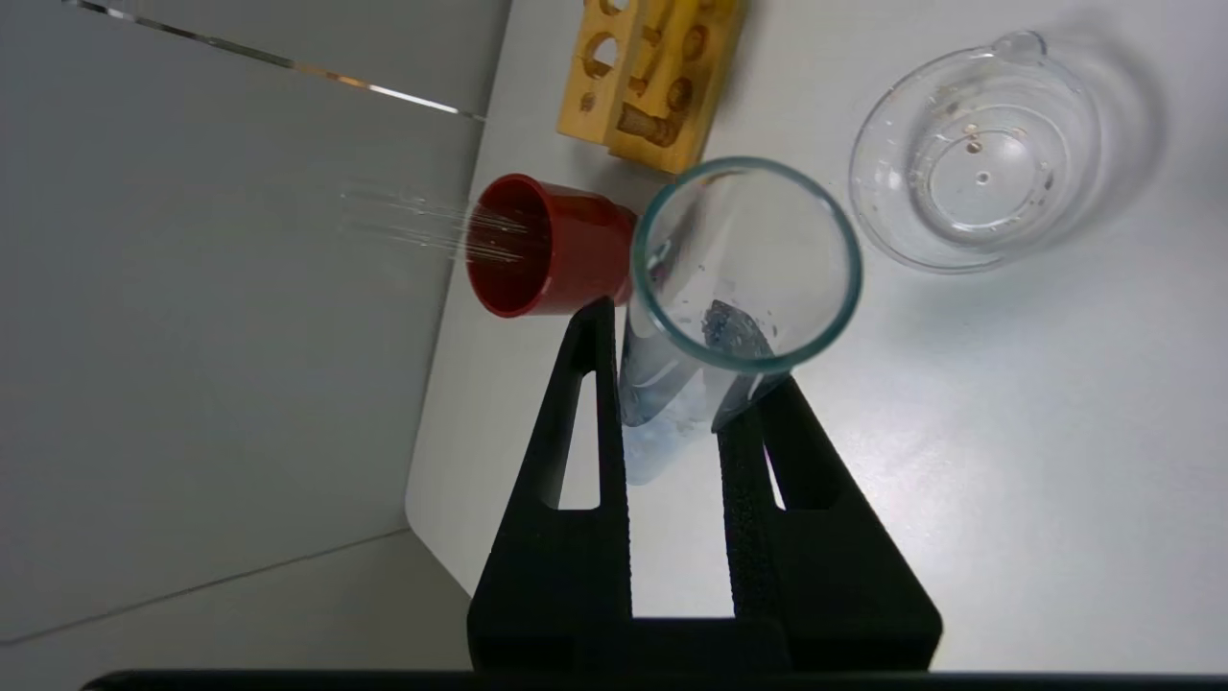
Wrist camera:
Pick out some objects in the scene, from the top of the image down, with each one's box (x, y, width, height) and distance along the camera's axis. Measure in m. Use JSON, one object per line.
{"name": "clear glass bowl", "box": [850, 32, 250, 241], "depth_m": 0.276}
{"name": "red plastic cup", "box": [466, 174, 171, 144], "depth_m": 0.404}

